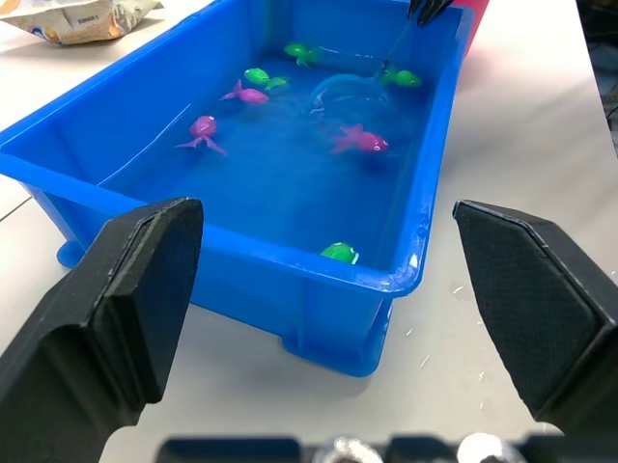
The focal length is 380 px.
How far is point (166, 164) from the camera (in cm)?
25.0
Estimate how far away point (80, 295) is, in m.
0.06
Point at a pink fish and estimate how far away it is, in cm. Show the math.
Position in the image: (368, 142)
Edge pixels: (333, 139), (381, 138)
Size in the image = √((381 - 333)² + (139 - 138)²) = 48 px
Actual size ≈ 3.5 cm
Distance = focal length · actual size / size in the image = 380 · 3.5 / 48 = 27.7 cm
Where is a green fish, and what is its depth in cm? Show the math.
Position in the image: (340, 251)
Edge pixels: (327, 247), (359, 257)
Size in the image = √((359 - 327)² + (257 - 247)²) = 34 px
Actual size ≈ 1.8 cm
Distance = focal length · actual size / size in the image = 380 · 1.8 / 34 = 20.1 cm
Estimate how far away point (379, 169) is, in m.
0.26
